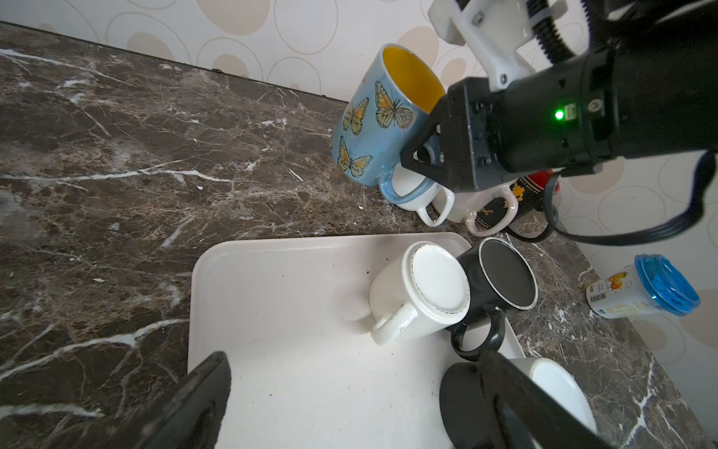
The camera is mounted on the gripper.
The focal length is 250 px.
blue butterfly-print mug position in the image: (373,124)
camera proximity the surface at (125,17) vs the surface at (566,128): The surface at (566,128).
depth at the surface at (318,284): 28.5 centimetres.
